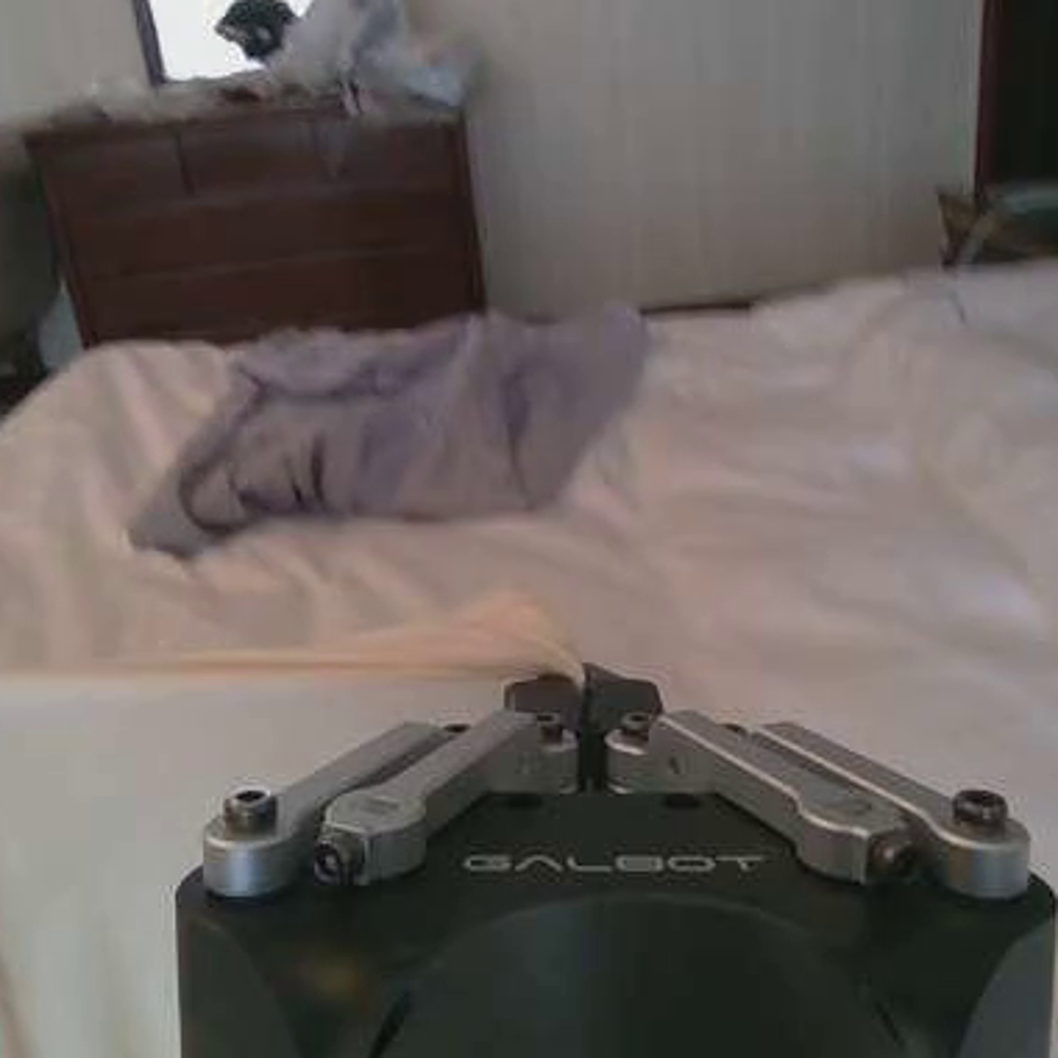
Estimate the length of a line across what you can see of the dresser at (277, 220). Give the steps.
True span: about 112.8 cm
Endpoints: (56, 239), (472, 204)
Span in the image = sqrt((472 - 56)^2 + (239 - 204)^2) = 417 px
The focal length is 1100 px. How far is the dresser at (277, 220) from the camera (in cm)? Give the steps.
Depth = focal length * true span / span in the image = 1100 * 112.8 / 417 = 297.6 cm
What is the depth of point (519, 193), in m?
3.404
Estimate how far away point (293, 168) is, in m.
2.894
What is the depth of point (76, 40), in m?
3.195
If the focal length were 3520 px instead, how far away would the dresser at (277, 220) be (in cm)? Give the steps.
Depth = focal length * true span / span in the image = 3520 * 112.8 / 417 = 952.2 cm
